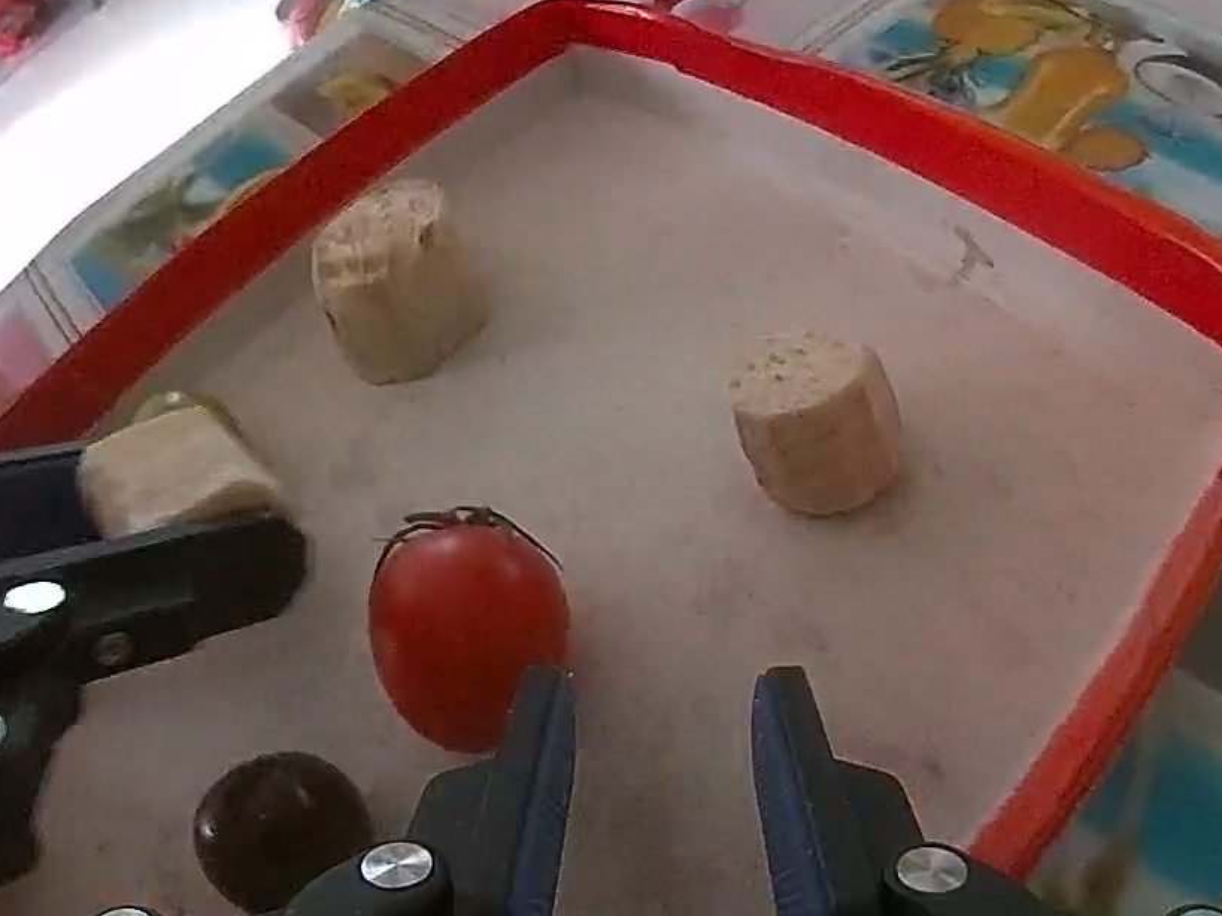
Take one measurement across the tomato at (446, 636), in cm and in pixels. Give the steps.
Physical size ≈ 3.2 cm
Opposite edges: (389, 700), (534, 539)
Size in the image = √((534 - 389)² + (700 - 539)²) = 217 px
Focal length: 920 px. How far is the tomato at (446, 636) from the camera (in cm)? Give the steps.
Distance from the camera = focal length · physical size / size in the image = 920 · 3.2 / 217 = 13.6 cm
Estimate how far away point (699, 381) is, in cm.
17.2
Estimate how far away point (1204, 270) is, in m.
0.135
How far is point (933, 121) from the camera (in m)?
0.166
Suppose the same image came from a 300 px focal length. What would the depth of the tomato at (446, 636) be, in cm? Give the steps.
Distance from the camera = focal length · physical size / size in the image = 300 · 3.2 / 217 = 4.4 cm
